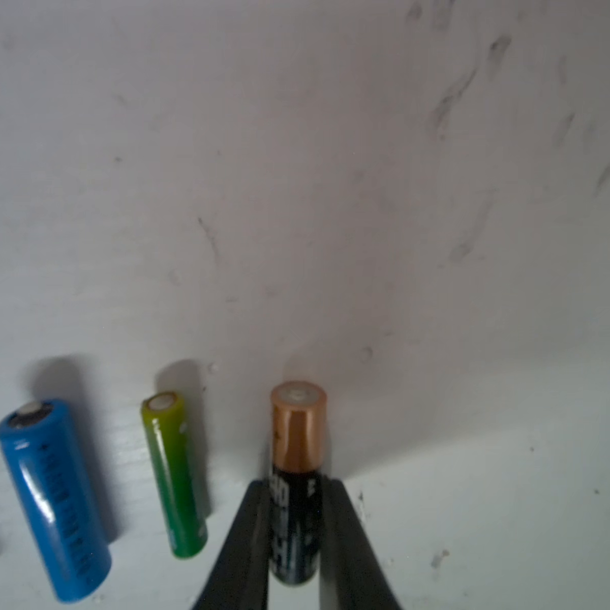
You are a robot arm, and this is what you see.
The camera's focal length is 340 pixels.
| the black-and-copper battery at (297, 439) offset above or below gripper aim (wrist camera) | 2.6 centimeters up |
| the black-and-copper battery at (297, 439) depth estimate | 7.9 centimeters |
